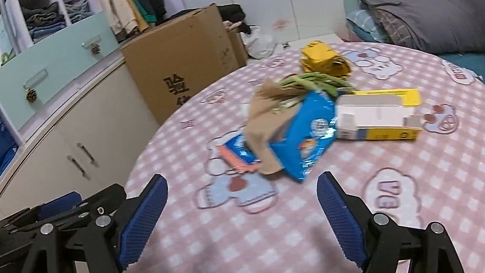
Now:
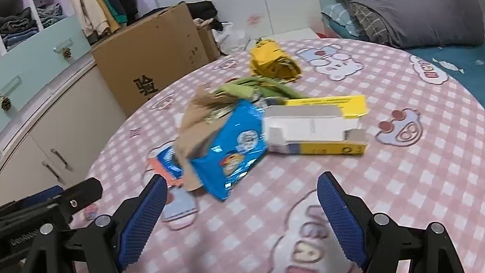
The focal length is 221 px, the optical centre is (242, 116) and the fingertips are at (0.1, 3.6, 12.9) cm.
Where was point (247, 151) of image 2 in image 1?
[320, 137]
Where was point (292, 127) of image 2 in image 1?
[361, 114]
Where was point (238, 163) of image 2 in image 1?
[313, 147]
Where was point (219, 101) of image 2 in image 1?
[284, 93]
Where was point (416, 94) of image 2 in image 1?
[450, 92]
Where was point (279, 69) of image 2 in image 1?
[332, 67]
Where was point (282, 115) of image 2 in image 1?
[353, 103]
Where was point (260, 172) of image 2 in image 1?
[332, 156]
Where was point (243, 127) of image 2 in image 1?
[314, 115]
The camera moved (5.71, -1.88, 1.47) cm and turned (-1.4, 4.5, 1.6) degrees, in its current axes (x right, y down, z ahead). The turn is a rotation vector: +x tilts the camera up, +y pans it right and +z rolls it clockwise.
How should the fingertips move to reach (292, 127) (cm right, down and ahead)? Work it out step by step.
Match in image 1: (361, 114)
Lens distortion: too large to triangulate
Estimated depth ≈ 18.2 cm
Right of the camera = (x - centre x) * depth / focal length = (292 - 242) * 18.2 / 221 = 4.1 cm
Down from the camera = (y - centre y) * depth / focal length = (127 - 116) * 18.2 / 221 = 0.9 cm
From the fingertips = (right, down, depth) - fingertips = (4.1, 0.9, 18.2) - (0.1, 3.6, 12.9) = (4.0, -2.7, 5.3) cm
Would closing now pinch that exact spot? no
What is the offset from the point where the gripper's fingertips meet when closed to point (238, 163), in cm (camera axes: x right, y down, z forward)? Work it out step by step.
Match in image 1: (313, 147)
Lens distortion: small
With the camera's turn undone = (313, 147) rotated by (1.4, -4.5, -1.6) degrees = (295, 139)
Disparity in x = 295 - 238 = 57 px
Pixels from centre = 295 - 242 = 53 px
Depth = (focal length * move right - pixels from centre * move ahead) / disparity = (221 * 5.71 - 53 * 1.47) / 57 = (1261.91 - 77.91) / 57 = 1184 / 57 = 20.8 cm
Right of the camera = (x - centre x) * depth / focal length = (238 - 242) * 20.8 / 221 = -0.4 cm
Down from the camera = (y - centre y) * depth / focal length = (163 - 116) * 20.8 / 221 = 4.4 cm
From the fingertips = (right, down, depth) - fingertips = (-0.4, 4.4, 20.8) - (0.1, 3.6, 12.9) = (-0.5, 0.8, 7.9) cm
Would closing now pinch that exact spot? no
